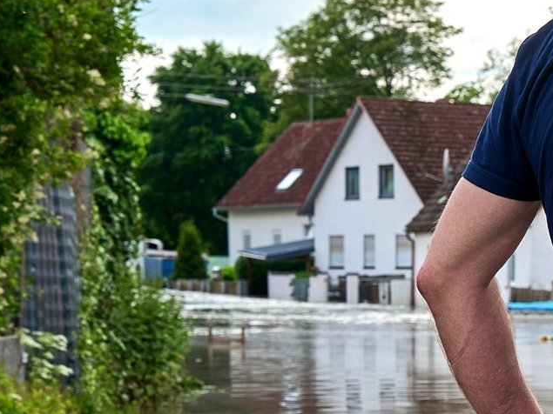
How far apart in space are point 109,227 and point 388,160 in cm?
5894

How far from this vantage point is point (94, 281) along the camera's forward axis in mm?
16622

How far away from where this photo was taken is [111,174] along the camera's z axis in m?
18.8

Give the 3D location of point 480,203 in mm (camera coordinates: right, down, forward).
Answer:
(328, -5, 3059)

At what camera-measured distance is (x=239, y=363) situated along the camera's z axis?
28.0m

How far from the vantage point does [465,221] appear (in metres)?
3.08

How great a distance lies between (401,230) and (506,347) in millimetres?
73418

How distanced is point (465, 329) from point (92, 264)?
13.6m

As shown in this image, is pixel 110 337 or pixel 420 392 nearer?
pixel 110 337

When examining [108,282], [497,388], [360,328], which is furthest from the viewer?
[360,328]

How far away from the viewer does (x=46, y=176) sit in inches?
467

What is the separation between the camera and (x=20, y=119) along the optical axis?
11.4 meters

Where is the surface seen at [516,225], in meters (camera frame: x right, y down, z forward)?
(0.39, 0.03, 3.10)

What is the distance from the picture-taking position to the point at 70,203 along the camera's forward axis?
15144 mm

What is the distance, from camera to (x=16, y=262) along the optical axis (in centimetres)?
1195

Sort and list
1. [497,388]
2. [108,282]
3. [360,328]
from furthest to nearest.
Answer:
[360,328]
[108,282]
[497,388]

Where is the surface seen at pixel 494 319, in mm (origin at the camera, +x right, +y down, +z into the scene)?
(363, 188, 3171)

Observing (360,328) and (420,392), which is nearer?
(420,392)

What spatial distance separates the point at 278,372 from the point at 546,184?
2284 cm

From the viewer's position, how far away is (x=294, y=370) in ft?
86.3

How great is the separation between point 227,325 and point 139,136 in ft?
83.6

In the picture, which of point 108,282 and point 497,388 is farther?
point 108,282

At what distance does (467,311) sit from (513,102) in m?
0.38
